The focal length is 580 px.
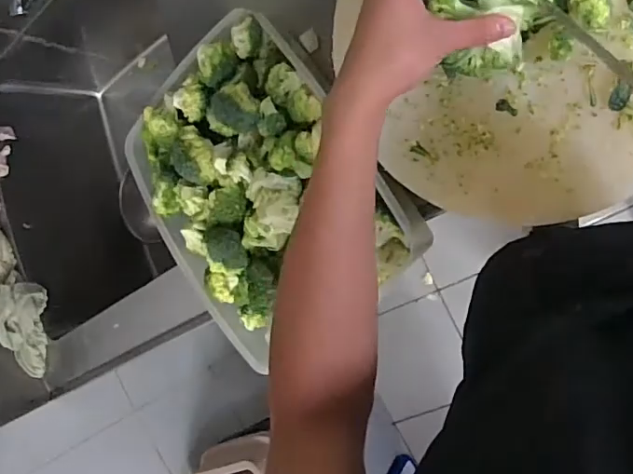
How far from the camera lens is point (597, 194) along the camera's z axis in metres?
0.435

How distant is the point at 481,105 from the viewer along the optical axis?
48.4 cm

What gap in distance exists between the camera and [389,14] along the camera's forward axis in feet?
1.185

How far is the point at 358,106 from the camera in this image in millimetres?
369

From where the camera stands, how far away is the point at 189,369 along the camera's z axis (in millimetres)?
1375

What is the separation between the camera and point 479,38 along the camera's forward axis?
14.88 inches
